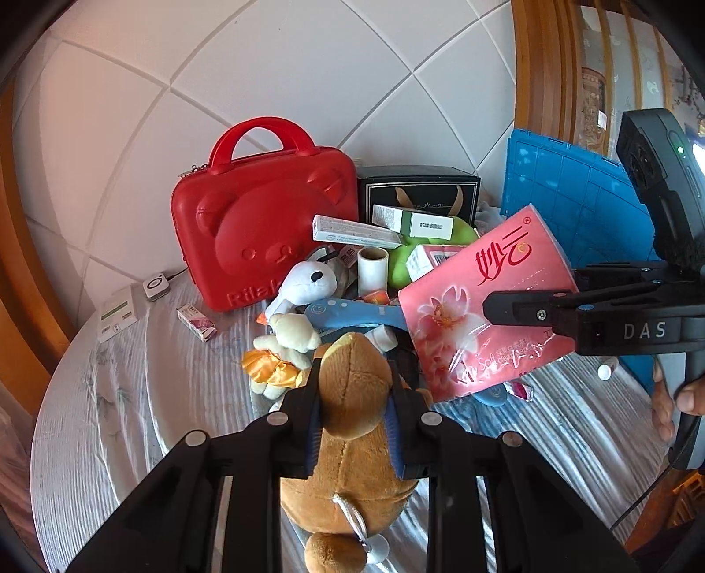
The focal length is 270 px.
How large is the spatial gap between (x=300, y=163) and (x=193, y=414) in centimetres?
36.8

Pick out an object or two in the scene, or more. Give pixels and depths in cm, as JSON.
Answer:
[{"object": "blue paddle", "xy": [348, 309], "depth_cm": 32.1}, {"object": "red bear case", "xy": [265, 221], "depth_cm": 34.6}, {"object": "black box", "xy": [419, 190], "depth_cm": 47.1}, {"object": "small white toy", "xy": [291, 340], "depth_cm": 30.4}, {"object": "white roll", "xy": [372, 269], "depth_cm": 38.0}, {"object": "brown plush bear", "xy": [353, 445], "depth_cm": 10.2}]

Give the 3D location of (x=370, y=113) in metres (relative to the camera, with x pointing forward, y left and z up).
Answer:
(0.552, -0.049, 0.454)

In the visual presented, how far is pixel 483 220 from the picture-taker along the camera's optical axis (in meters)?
0.72

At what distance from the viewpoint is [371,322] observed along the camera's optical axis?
1.074ft

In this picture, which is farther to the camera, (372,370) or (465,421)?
(465,421)

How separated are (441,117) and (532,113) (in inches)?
14.97

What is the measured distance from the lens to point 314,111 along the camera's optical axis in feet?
1.65

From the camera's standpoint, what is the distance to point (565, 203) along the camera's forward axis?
1.095 ft

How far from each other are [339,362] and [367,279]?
0.979 ft

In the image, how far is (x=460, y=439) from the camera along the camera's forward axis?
0.07 metres

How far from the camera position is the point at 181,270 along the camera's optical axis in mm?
562

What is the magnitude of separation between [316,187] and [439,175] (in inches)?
10.27

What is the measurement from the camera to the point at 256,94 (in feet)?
1.39

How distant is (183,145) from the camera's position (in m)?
0.42

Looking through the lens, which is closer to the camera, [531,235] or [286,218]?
[531,235]

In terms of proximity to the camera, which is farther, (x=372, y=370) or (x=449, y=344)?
(x=449, y=344)

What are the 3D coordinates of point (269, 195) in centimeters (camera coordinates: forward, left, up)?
(33.6, 11.0, 13.8)
